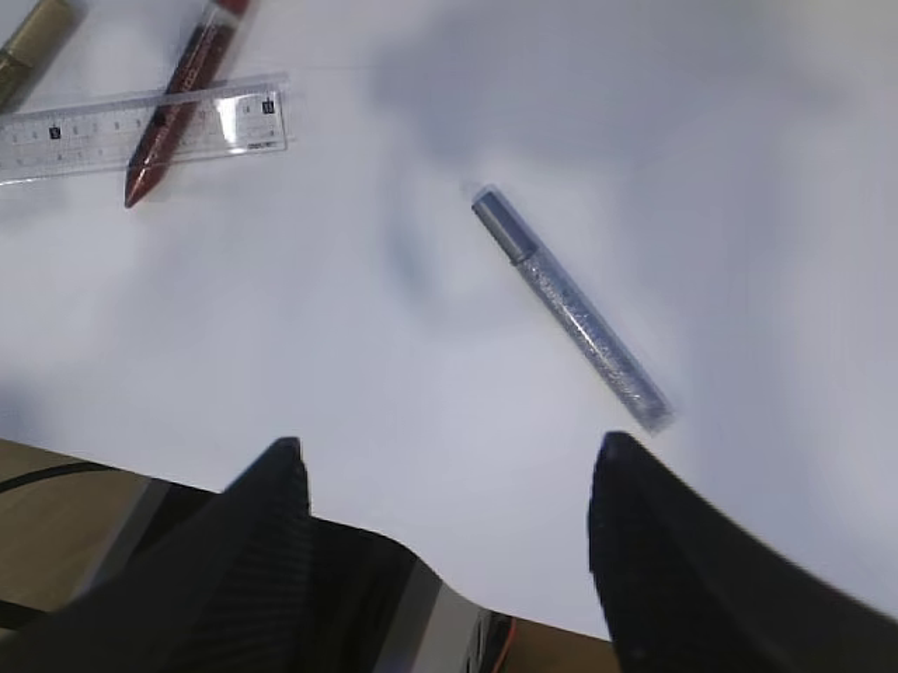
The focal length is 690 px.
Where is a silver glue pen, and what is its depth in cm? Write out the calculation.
Pixel: (574, 311)
Edges: (479, 192), (664, 426)
Size in pixels = sqrt((664 - 479)^2 + (426 - 192)^2) = 298 px
Actual size: about 13.2 cm
Depth = focal length * actual size / size in pixels = 690 * 13.2 / 298 = 30.6 cm
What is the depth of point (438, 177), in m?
0.305
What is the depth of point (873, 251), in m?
0.288
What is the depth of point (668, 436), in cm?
31.4
